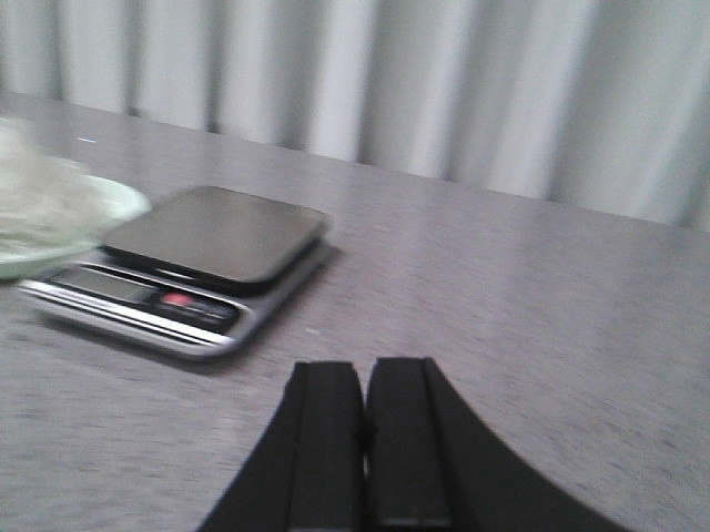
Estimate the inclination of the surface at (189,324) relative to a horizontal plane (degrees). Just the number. 4
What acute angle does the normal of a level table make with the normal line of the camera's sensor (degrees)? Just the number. 63
